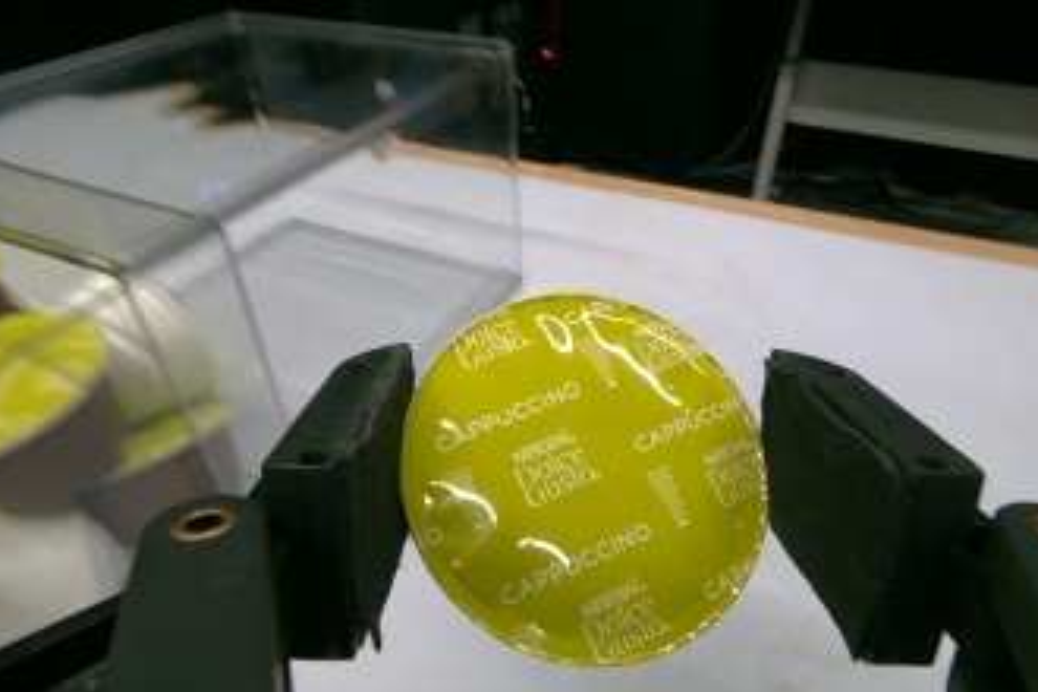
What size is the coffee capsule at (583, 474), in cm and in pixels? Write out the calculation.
True span ≈ 4.8 cm
Edge pixels: (583, 294), (583, 665)
Span in pixels = 665 - 294 = 371 px
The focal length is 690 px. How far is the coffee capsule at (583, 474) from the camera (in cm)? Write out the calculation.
Distance = focal length × true span / span in pixels = 690 × 4.8 / 371 = 8.9 cm
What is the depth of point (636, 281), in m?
0.35
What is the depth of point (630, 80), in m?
1.63
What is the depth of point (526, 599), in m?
0.08
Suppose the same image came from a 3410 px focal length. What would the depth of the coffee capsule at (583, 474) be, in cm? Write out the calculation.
Distance = focal length × true span / span in pixels = 3410 × 4.8 / 371 = 44.1 cm
